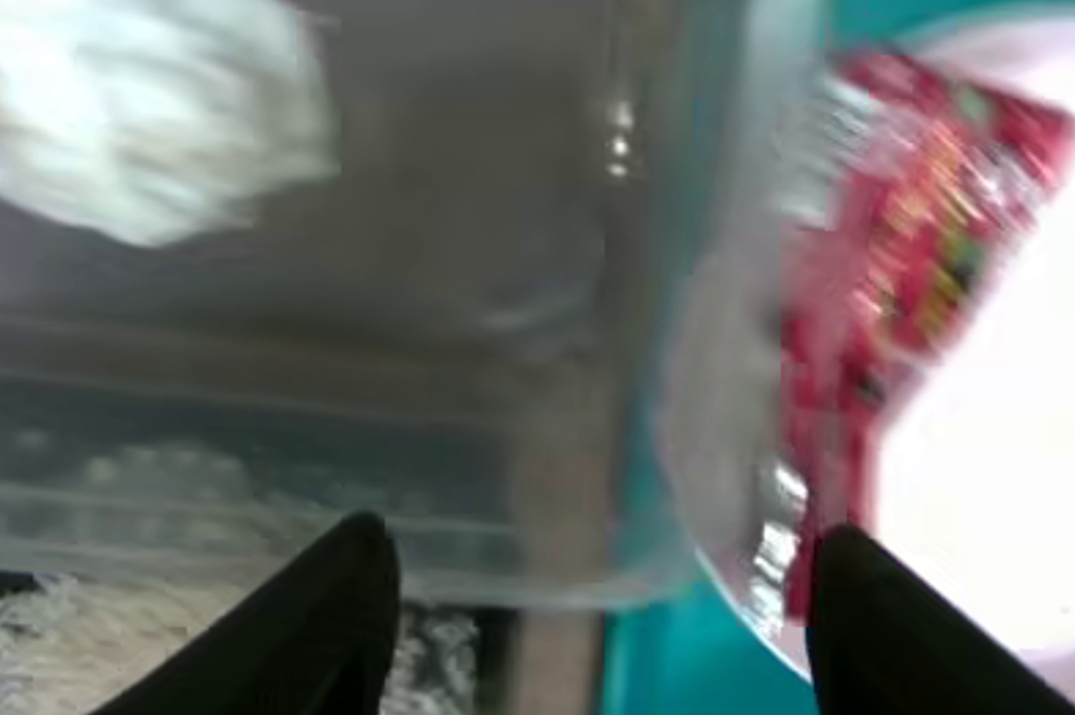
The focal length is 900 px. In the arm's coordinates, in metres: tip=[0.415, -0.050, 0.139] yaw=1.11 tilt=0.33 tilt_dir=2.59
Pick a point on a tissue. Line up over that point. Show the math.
Tissue: at (28, 37)
Where the gripper would land: (589, 307)
Error right in the image ≈ -0.117 m
Error up in the image ≈ 0.064 m
Image right, in the arm's axes = (cos(yaw), sin(yaw)) = (cos(1.11), sin(1.11)) = (0.445, 0.896)
Image up, in the arm's axes = (-sin(yaw), cos(yaw)) = (-0.896, 0.445)
Move = error right × image right + error up × image up = -0.117 × (0.445, 0.896) + 0.064 × (-0.896, 0.445) = (-0.109, -0.076) m
Target = tip + move = (0.415, -0.050) + (-0.109, -0.076) = (0.306, -0.126) m
Distance to move = √((-0.109)² + (-0.076)²) = 0.133 m
Lined up already (within 0.02 m)? 0.133 ≥ 0.02, so no
